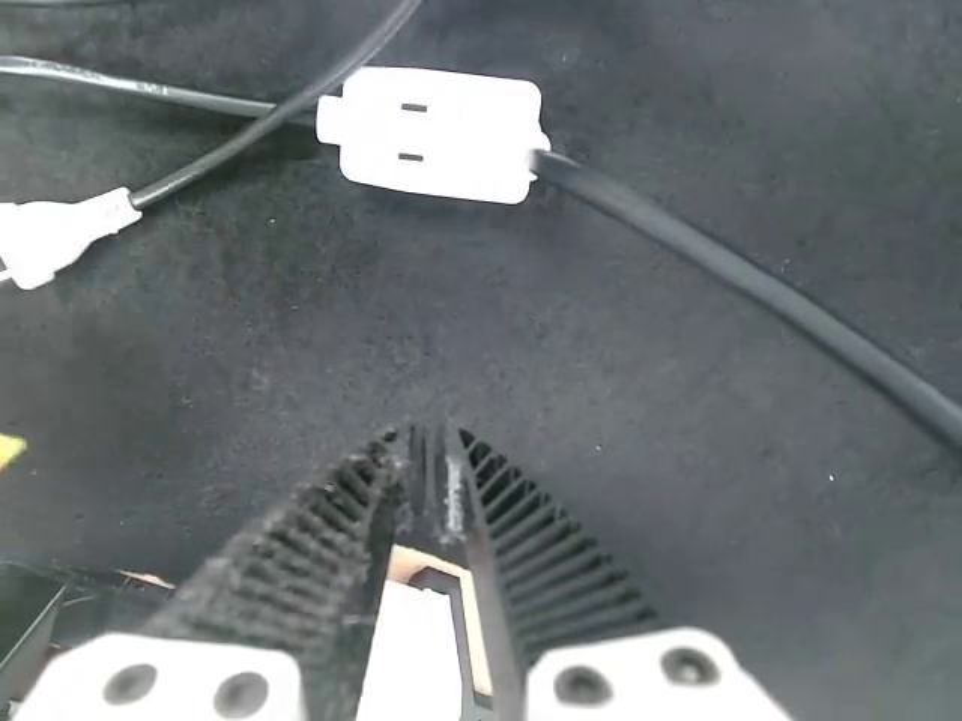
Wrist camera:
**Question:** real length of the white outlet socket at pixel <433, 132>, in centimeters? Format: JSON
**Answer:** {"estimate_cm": 6.1}

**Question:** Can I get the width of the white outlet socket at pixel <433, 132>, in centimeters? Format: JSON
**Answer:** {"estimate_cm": 3.0}

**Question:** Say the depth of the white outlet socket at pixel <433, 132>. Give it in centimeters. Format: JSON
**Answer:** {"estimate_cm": 16.7}

